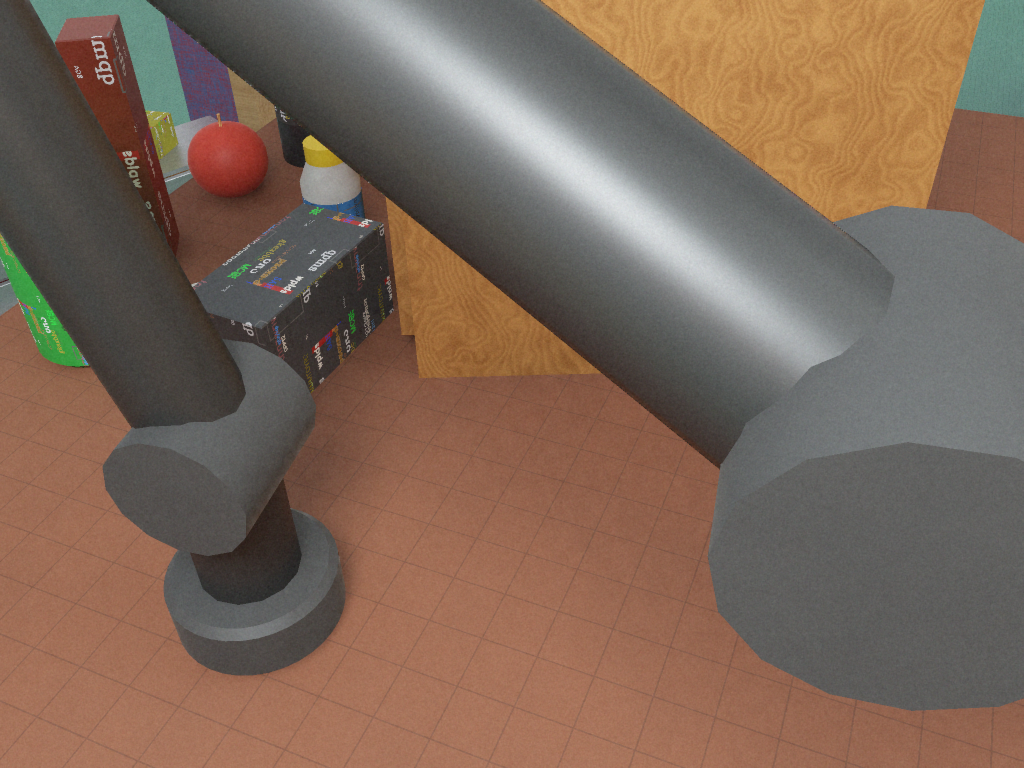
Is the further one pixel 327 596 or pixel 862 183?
pixel 862 183

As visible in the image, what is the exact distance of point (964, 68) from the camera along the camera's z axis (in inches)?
19.89

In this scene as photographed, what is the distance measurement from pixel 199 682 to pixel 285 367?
0.161 meters

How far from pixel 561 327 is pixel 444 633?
0.328 m

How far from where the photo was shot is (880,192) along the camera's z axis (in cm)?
55.1

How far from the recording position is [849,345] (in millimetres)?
159

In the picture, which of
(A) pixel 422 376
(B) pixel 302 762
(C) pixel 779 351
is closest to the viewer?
(C) pixel 779 351

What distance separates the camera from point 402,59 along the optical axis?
0.172 meters

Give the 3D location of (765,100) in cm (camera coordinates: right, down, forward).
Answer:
(13.5, -15.1, 51.5)

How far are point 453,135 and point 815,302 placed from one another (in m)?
0.069

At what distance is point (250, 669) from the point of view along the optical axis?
0.454 m

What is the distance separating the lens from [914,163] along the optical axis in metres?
0.539

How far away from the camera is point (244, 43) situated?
0.186 meters

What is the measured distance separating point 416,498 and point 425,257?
0.142 metres

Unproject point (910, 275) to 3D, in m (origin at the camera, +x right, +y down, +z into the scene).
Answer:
(0.070, -0.019, 0.169)

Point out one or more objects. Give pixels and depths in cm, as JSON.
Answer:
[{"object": "box", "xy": [304, 290], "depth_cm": 58.5}]

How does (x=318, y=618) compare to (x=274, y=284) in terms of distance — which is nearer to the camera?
(x=318, y=618)

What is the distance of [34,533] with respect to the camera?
53.4 cm
